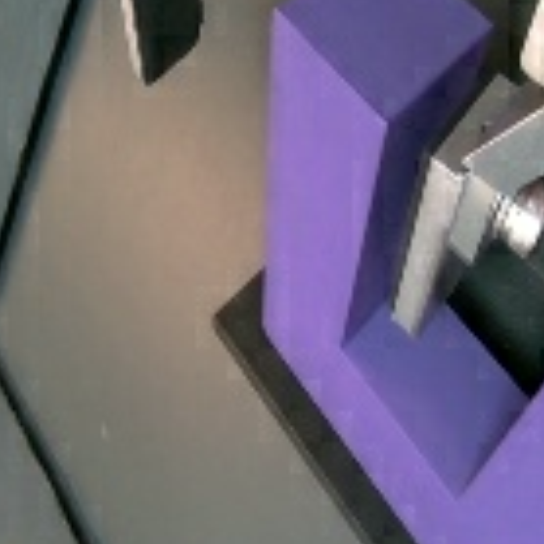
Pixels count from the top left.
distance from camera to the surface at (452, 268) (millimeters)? 132 millimeters
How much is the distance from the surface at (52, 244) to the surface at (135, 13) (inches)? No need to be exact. 7 inches
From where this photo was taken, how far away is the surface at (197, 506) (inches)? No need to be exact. 10 inches
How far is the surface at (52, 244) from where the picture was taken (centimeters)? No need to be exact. 31 centimeters
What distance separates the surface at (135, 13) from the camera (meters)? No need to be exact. 0.15 meters
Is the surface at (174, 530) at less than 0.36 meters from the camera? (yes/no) yes
